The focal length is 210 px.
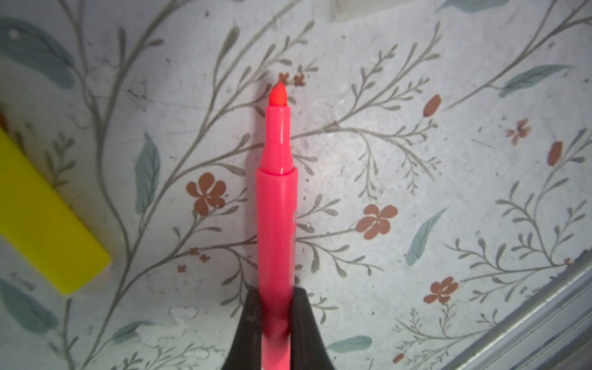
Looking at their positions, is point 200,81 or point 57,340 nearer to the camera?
point 200,81

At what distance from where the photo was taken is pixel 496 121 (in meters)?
0.086

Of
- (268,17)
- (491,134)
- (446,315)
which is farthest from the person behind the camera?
(446,315)

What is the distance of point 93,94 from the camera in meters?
0.065

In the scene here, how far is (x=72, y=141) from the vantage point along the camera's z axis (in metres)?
0.069

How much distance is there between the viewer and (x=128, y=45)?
0.063 metres

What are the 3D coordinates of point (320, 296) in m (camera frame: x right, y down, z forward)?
(0.021, 0.053, 0.103)

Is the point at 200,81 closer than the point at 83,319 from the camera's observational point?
Yes

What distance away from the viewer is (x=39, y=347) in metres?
0.092

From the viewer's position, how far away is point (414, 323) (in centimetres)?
11.9

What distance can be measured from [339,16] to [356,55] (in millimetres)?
13

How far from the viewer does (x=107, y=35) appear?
6.1 centimetres

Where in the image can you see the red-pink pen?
(276, 208)

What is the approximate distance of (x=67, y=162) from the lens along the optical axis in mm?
71

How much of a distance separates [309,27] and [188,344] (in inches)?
5.42

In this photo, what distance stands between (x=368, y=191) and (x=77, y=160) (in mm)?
109

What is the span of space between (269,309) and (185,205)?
1.98 inches

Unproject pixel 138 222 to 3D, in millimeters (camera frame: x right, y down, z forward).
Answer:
(-54, 14, 80)
